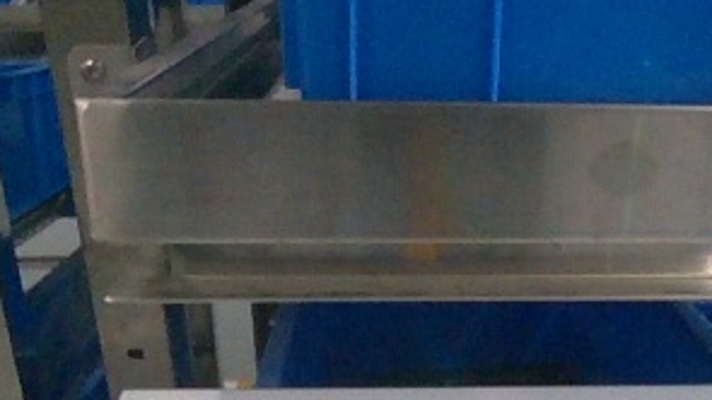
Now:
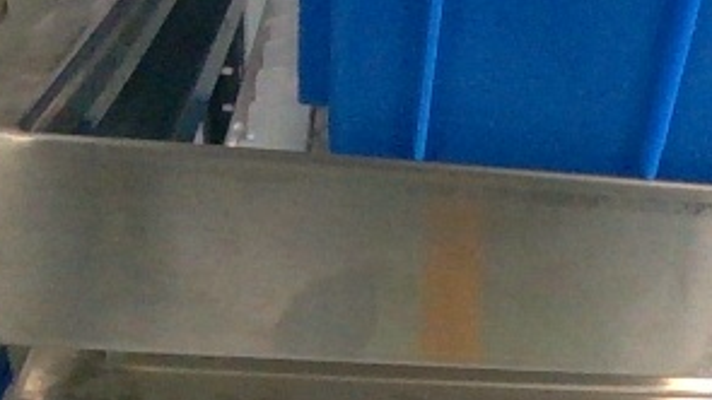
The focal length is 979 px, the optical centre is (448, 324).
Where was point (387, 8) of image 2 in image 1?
[329, 12]
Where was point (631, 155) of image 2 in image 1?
[483, 91]
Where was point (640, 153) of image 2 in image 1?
[488, 88]
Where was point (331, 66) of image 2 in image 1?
[301, 52]
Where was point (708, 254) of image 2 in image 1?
[541, 148]
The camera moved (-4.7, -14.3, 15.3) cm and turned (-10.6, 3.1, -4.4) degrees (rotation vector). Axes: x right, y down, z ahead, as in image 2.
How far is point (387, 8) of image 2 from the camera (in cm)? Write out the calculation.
Match in image 1: (329, 12)
Lens distortion: small
Without the rotation = (329, 12) rotated by (10.6, -3.1, 4.4) degrees = (297, -217)
Parallax in y = -217 - 8 = -225 px
Pixels from centre = -217 - 324 = -541 px
Depth = (focal length × move down - pixels from centre × move ahead) / parallax = (979 × (-14.3) - (-541) × 15.3) / (-225) = (-13999.7 - (-8277.3)) / (-225) = -5722.4 / (-225) = 25.4 cm
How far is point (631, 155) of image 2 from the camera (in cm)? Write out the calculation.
Match in image 1: (483, 91)
Lens distortion: small
Without the rotation = (483, 91) rotated by (10.6, -3.1, 4.4) degrees = (457, -110)
Parallax in y = -110 - 155 = -265 px
Pixels from centre = -110 - 324 = -434 px
Depth = (focal length × move down - pixels from centre × move ahead) / parallax = (979 × (-14.3) - (-434) × 15.3) / (-265) = (-13999.7 - (-6640.2)) / (-265) = -7359.5 / (-265) = 27.8 cm
